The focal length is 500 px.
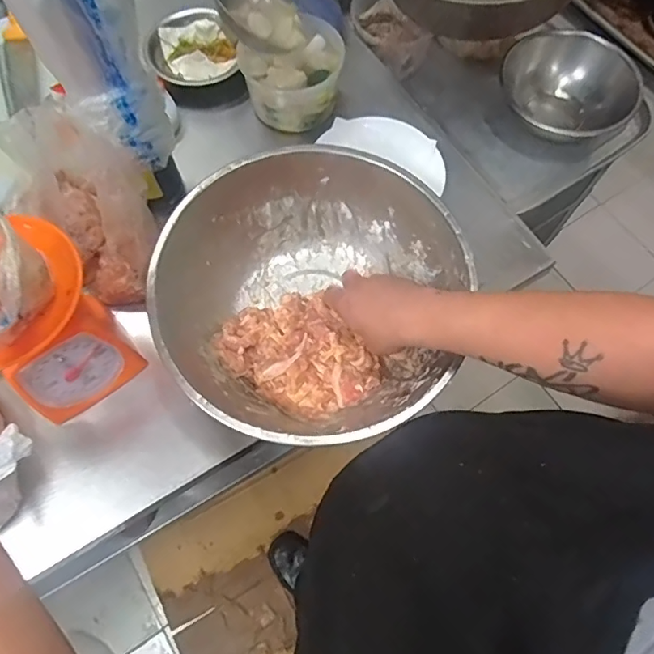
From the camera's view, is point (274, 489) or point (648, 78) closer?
point (274, 489)

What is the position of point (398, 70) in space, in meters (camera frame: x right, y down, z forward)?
(0.116, -0.413, 0.806)

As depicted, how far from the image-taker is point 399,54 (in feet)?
2.622

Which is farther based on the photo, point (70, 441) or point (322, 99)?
point (322, 99)

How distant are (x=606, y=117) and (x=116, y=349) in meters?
0.807

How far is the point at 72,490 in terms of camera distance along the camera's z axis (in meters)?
0.559

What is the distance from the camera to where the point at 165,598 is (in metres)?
1.247

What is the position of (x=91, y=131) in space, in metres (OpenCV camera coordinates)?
(-0.244, -0.202, 0.517)

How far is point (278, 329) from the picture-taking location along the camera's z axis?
0.586 m

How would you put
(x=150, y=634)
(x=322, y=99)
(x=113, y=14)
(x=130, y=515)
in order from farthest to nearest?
(x=150, y=634) → (x=322, y=99) → (x=130, y=515) → (x=113, y=14)

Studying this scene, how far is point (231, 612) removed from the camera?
124.7cm

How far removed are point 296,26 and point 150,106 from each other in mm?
246

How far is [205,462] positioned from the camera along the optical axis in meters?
0.561

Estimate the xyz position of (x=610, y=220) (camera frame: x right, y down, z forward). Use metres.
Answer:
(0.962, -0.361, 1.693)

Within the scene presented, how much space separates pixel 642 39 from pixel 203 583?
222.6cm

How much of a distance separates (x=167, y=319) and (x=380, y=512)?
0.295 metres

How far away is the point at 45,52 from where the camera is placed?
45.6 cm

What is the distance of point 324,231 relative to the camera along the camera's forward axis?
2.115 feet

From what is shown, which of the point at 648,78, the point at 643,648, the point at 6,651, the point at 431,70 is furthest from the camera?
the point at 648,78

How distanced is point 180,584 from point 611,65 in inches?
55.89

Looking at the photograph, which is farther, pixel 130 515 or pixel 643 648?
pixel 130 515

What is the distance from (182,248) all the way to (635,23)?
78.64 inches

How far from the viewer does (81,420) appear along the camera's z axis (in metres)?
0.583
